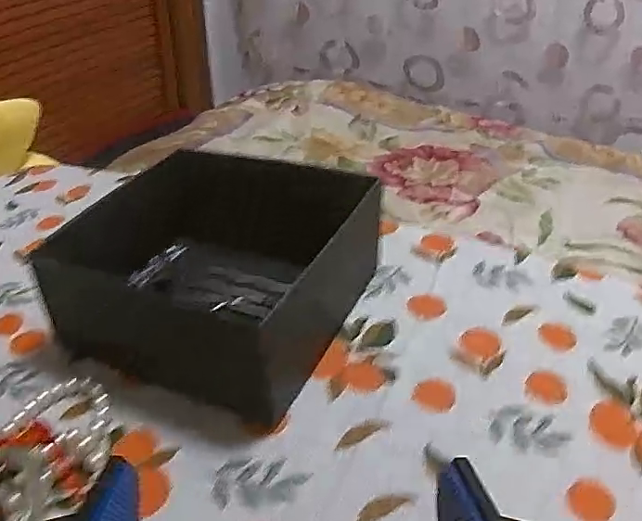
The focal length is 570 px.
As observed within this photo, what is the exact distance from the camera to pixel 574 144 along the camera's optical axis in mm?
1250

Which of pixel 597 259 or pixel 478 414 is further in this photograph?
pixel 597 259

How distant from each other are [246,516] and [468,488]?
11.3 centimetres

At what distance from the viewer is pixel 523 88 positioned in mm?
1931

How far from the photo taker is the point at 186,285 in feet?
0.959

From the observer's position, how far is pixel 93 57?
42.76 inches

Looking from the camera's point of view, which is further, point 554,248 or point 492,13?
point 492,13

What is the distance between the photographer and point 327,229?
1.016 ft

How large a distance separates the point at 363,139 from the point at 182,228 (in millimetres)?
972

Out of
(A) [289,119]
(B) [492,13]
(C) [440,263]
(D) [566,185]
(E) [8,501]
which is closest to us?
(E) [8,501]

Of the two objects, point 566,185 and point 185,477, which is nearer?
point 185,477

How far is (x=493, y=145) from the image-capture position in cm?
124.3

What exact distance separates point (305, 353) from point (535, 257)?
171 mm

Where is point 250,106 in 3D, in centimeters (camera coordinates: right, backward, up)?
(-16.3, -132.6, 37.1)

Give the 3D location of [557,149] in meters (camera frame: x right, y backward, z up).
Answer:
(0.545, -1.231, 0.266)

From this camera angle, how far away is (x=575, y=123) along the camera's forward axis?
190.8 cm

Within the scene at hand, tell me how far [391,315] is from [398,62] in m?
1.964

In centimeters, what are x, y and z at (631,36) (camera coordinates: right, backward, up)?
(106.7, -165.7, 79.7)

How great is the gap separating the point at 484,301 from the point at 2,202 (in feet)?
1.259

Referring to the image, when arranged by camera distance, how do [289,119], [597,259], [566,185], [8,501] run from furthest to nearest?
[289,119] → [566,185] → [597,259] → [8,501]

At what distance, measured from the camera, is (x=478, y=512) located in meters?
0.095

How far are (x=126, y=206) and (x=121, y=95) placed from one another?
1019 mm

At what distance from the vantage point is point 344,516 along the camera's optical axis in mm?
190
